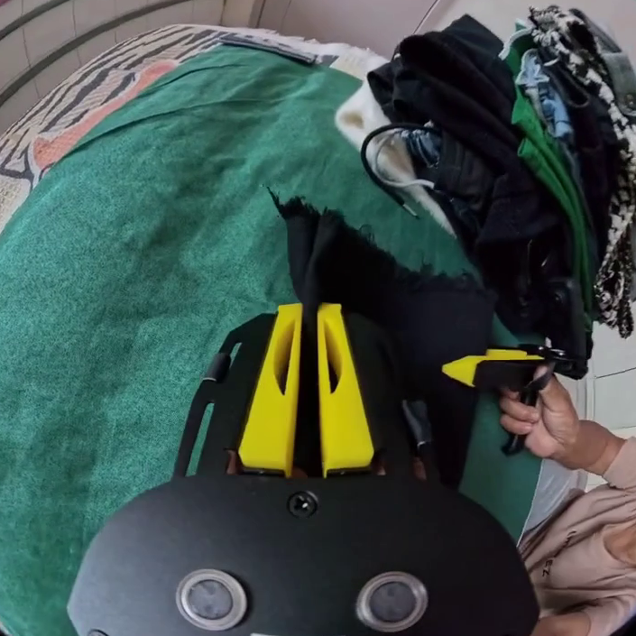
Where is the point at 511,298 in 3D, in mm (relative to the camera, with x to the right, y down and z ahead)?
(288, -27, 314)

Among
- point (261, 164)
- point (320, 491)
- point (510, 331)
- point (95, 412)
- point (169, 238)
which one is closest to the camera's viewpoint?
point (320, 491)

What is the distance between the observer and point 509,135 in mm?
170

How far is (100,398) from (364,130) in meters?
0.42

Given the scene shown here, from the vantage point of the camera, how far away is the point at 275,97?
28.6 centimetres

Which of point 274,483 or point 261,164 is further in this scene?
point 261,164

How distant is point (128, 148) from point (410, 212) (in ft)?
1.14

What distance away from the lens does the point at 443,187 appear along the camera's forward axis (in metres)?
0.25

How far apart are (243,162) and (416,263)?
231 mm

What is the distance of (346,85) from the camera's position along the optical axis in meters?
0.34

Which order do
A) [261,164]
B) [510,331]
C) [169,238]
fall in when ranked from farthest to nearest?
[510,331], [261,164], [169,238]

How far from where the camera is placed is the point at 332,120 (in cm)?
30.3

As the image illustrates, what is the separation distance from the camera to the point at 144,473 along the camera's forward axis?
14.5cm

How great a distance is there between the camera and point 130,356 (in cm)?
16.3

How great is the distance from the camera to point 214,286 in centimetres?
20.1

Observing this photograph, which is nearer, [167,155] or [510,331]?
[167,155]

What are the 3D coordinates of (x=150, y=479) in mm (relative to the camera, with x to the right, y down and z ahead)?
(-126, 125, 145)

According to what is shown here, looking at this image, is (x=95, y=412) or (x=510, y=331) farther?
(x=510, y=331)

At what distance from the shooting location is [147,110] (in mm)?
204

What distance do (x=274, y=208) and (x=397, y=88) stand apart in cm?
23.8

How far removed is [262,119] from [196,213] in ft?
0.58

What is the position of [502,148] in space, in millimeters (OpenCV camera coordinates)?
(191, -170, 183)

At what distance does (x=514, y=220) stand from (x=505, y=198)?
0.082 ft
